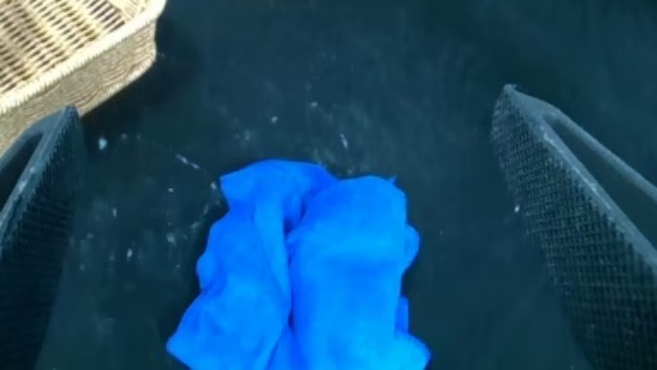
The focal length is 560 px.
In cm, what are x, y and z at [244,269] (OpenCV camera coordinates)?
(-4.8, 4.7, 31.3)

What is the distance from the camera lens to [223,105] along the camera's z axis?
40.2 cm

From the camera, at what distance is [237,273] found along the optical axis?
1.023 ft

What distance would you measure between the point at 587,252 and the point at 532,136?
0.02m

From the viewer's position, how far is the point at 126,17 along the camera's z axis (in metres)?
0.38

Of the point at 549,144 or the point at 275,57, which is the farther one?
the point at 275,57

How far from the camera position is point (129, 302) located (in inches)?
12.99

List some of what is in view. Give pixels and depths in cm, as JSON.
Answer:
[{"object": "blue cloth", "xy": [304, 283], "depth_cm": 32.6}]

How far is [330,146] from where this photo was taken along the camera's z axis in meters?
0.42

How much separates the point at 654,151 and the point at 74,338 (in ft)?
1.63

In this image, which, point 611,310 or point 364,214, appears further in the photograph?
point 364,214

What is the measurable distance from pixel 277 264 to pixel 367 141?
14.7cm

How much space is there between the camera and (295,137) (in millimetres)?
413

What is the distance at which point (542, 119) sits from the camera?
0.11 m

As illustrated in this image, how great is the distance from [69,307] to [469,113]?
340mm

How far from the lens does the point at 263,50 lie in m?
0.43

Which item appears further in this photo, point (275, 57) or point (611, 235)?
point (275, 57)

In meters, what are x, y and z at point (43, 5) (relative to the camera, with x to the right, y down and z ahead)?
(-0.209, -0.132, 0.373)
